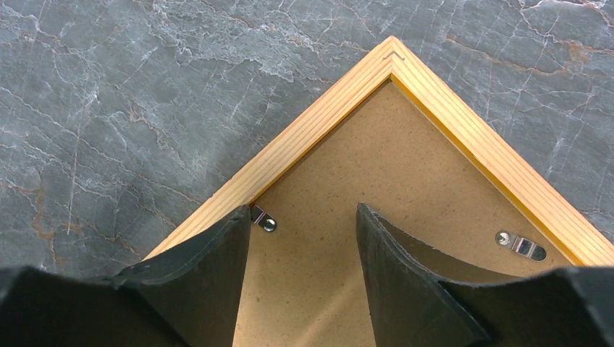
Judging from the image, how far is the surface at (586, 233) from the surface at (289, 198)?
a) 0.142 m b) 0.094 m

a

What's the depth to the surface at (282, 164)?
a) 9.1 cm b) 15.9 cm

b

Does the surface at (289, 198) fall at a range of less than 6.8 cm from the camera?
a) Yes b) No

b

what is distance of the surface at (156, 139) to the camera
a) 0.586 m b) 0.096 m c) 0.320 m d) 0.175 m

d

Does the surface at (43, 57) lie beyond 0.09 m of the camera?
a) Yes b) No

a

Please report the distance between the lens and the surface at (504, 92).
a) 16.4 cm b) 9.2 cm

a

